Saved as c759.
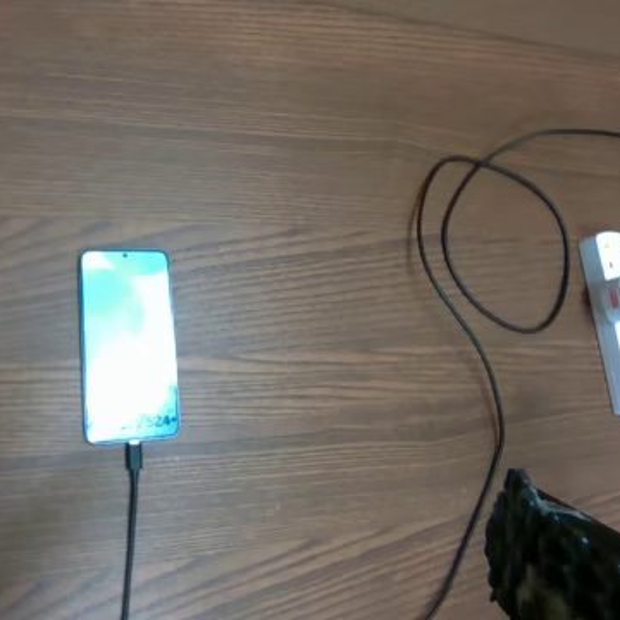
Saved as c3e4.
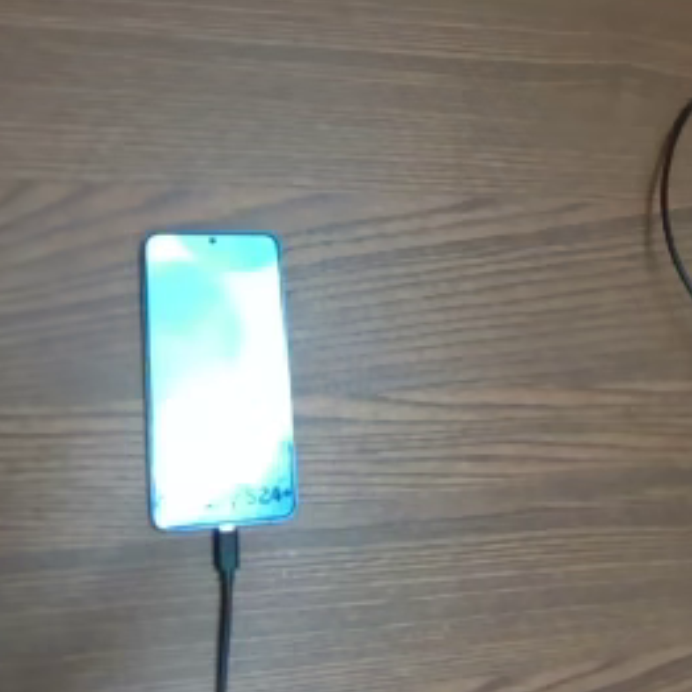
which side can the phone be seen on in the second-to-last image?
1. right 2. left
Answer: 2. left
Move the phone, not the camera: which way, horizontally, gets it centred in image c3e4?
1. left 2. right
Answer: 2. right
